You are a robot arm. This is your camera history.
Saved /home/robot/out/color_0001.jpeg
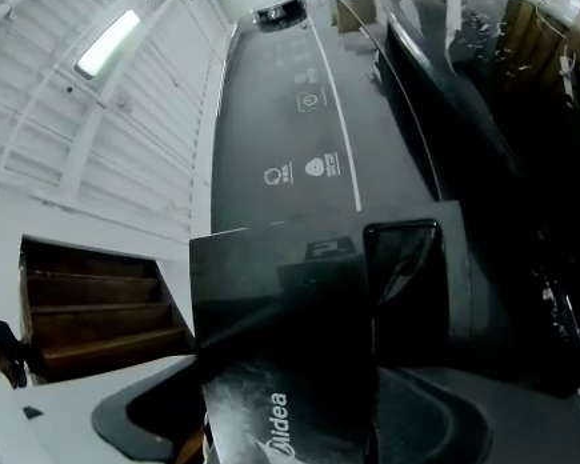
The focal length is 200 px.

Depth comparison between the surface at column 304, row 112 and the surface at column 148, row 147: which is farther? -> the surface at column 148, row 147
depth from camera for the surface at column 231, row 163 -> 131 mm
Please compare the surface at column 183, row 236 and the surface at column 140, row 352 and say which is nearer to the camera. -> the surface at column 140, row 352
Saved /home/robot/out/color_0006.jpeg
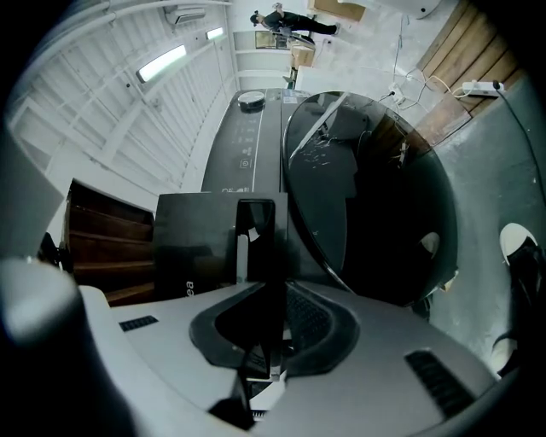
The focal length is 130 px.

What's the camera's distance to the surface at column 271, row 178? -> 200 mm
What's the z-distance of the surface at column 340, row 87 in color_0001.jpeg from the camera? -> 122 mm
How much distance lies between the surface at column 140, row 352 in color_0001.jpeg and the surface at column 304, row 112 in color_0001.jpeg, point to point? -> 1675 mm
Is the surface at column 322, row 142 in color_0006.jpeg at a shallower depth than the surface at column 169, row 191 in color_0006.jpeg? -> yes
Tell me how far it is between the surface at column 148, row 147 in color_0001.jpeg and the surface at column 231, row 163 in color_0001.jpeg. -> 2679 mm
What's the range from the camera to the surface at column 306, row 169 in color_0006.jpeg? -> 169 mm
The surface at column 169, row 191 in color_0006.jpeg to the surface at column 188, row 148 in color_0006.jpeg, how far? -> 1128 mm
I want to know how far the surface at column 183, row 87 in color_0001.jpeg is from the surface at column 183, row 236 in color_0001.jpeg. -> 2498 mm
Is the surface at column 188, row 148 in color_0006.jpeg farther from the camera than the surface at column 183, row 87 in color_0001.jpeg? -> no
